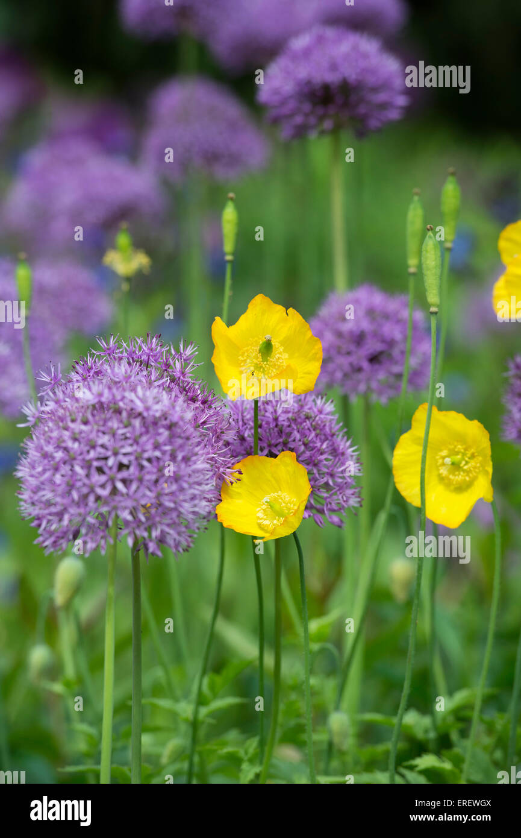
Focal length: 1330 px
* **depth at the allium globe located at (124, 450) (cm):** 53
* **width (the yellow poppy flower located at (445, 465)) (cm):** 5
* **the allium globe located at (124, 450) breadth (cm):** 10
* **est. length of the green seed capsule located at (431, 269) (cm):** 4
